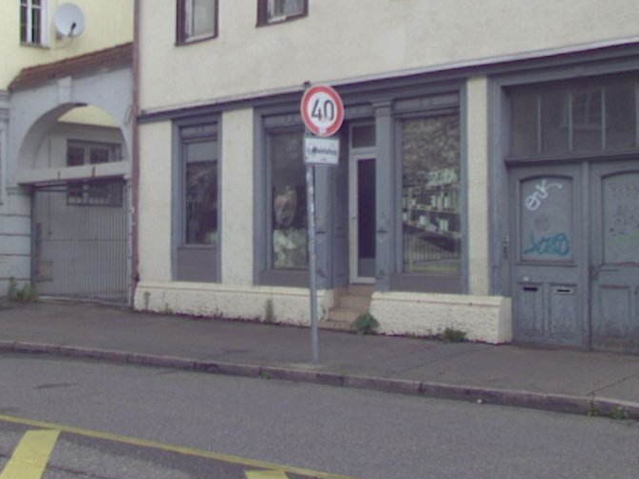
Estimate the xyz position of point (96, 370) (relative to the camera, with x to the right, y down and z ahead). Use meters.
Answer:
(-2.66, 1.53, 11.07)

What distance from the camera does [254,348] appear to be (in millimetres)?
12471

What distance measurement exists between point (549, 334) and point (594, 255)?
1.16 metres

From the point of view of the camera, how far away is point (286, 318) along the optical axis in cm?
1489

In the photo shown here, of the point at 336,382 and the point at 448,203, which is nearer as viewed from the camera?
the point at 336,382

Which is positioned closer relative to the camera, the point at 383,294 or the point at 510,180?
the point at 510,180

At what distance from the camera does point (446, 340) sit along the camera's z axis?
42.7ft

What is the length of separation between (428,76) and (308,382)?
4957mm

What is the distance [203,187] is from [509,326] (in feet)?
19.9

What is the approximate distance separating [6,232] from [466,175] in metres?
11.4

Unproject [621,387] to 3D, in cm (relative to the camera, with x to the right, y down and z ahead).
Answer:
(290, 140, 979)

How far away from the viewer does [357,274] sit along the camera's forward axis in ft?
49.3

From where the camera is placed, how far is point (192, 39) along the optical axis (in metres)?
16.6

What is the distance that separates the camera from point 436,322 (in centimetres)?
1327

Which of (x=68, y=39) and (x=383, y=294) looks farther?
(x=68, y=39)

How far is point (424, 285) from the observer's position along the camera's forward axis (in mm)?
13576

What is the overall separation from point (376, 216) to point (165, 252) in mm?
4570

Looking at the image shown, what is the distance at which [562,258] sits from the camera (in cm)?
1262

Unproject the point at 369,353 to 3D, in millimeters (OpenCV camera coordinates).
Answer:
(593, 1376, 12046)

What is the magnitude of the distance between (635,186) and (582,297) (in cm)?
146

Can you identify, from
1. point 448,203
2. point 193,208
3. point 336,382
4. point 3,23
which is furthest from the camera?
point 3,23

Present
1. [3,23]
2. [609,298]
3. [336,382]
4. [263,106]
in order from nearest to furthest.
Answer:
[336,382] → [609,298] → [263,106] → [3,23]

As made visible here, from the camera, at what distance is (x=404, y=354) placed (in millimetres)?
11872
